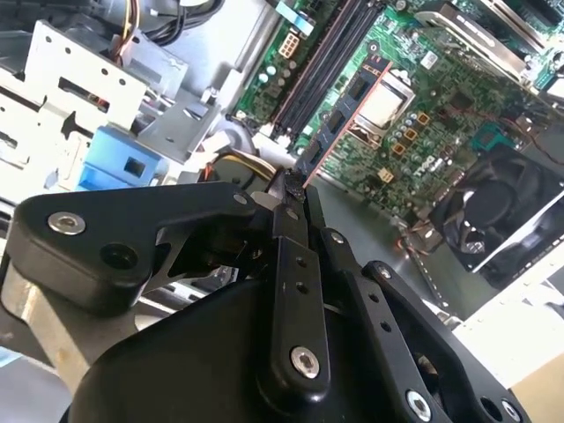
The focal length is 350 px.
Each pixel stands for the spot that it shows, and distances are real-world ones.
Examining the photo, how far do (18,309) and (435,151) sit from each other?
0.378 m

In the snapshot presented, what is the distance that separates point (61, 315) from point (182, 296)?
0.210m

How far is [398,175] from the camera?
37.7 cm

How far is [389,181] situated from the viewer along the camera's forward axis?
375 millimetres

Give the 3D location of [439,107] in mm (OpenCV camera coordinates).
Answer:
(158, -103, 345)

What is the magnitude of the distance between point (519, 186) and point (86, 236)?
0.993 ft

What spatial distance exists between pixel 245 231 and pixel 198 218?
0.020 meters

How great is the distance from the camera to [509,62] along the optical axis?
0.259 m

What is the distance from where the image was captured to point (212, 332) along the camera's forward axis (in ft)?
0.225

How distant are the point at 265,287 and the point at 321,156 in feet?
0.284

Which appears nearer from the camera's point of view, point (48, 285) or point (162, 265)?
point (48, 285)

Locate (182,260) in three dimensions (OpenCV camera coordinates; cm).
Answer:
(-2.9, 1.4, 10.2)

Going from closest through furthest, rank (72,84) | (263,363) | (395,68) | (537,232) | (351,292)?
(263,363) < (351,292) < (72,84) < (537,232) < (395,68)

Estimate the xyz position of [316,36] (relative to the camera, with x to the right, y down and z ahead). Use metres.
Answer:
(0.032, -0.156, 0.311)

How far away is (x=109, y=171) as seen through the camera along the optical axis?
21.2cm

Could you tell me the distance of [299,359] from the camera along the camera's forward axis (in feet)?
0.206

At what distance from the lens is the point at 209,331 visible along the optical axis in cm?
6.8

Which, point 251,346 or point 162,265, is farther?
point 162,265

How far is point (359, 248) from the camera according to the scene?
0.294 metres

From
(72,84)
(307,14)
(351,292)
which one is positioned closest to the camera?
(351,292)

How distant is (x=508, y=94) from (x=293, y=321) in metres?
0.372

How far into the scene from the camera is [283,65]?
0.323 metres

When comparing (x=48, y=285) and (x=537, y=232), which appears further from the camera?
(x=537, y=232)
